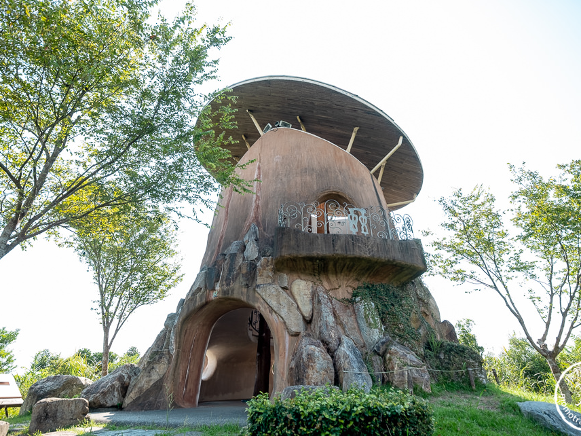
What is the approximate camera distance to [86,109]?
6967mm

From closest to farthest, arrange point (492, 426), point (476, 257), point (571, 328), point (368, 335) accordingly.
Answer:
point (492, 426)
point (368, 335)
point (571, 328)
point (476, 257)

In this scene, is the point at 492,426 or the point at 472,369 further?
the point at 472,369

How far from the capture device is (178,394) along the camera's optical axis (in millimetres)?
8608

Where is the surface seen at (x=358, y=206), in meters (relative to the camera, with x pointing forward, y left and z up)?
(10.00, -2.02, 0.34)

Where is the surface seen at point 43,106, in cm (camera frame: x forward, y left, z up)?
(701, 505, 229)

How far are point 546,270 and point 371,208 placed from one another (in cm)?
656

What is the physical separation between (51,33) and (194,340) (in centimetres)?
756

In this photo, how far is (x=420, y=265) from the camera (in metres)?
8.09

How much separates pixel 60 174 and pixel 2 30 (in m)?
3.52

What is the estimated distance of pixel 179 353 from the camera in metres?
8.80

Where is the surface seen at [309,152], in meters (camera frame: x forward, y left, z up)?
(10.95, -0.61, 2.14)

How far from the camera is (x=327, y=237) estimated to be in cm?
778

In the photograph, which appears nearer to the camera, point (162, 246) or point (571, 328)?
point (571, 328)

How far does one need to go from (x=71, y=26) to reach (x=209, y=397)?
13352mm

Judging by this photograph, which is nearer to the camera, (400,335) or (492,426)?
(492,426)

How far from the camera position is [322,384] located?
6.29 m

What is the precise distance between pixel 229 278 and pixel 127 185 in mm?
3214

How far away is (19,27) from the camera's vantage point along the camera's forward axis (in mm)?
6469

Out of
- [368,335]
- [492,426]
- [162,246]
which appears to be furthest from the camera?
[162,246]

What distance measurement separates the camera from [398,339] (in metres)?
7.84

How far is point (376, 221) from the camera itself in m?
9.49

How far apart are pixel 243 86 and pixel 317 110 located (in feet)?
9.09
